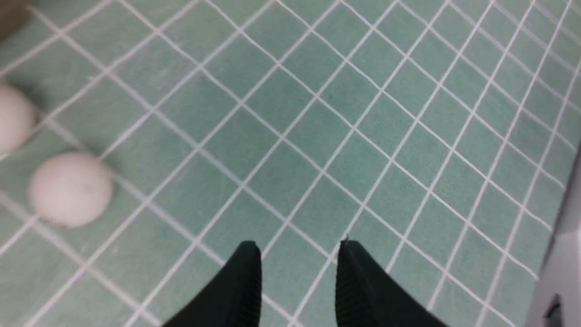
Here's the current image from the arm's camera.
### What depth would a depth sensor at the camera report for the cloth located at (362, 136)?
0.325 meters.

### camera to the point at (421, 154) distance pls
0.339 meters.

### As seen in the photo, which lies farther from the camera: the point at (402, 64) or the point at (12, 17)?
The point at (402, 64).

### Estimate the distance that separates the cloth located at (362, 136) and the point at (12, 66).
0.243 meters.

### how far is the point at (421, 154) from the point at (12, 17) in real life
0.297 meters.

### Can you tell me whether the point at (301, 111) or the point at (12, 66) is closer to the camera?
The point at (12, 66).

### Tell me the distance between the camera and the point at (167, 78).
0.287 meters.

### dist the point at (168, 299) to the point at (402, 64)?
0.272 meters.

